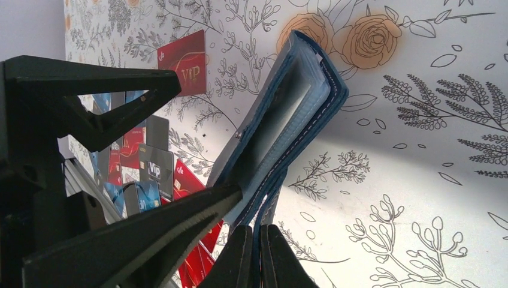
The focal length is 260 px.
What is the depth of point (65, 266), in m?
0.08
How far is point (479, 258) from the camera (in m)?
0.11
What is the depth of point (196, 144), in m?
0.24
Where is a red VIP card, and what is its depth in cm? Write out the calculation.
Location: (180, 56)
Opposite edges: (180, 39), (183, 95)
Apparent span = √((183 − 180)² + (95 − 39)²) = 56 px
Actual span ≈ 5.3 cm
Distance = focal length × actual span ÷ apparent span = 260 × 5.3 ÷ 56 = 24.6 cm
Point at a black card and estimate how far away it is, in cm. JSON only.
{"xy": [156, 158], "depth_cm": 29.8}
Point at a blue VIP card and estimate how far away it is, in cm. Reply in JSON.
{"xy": [148, 197], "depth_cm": 32.1}
